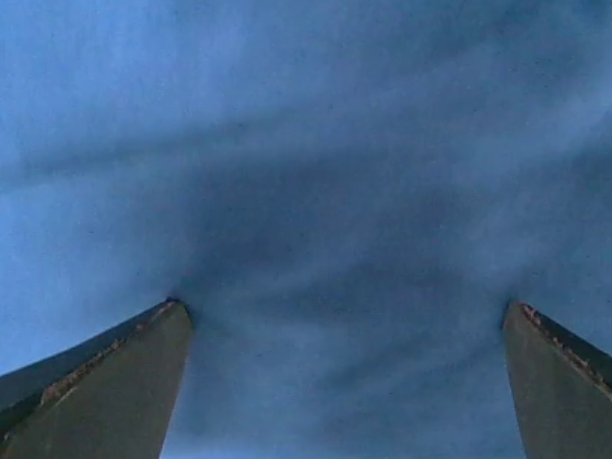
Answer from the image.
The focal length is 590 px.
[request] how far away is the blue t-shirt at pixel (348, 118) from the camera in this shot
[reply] 4.9in
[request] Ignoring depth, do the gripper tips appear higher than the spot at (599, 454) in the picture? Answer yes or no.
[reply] yes
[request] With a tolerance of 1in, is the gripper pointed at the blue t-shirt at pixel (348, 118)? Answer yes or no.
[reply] no
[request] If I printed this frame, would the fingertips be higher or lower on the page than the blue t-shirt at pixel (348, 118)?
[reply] lower
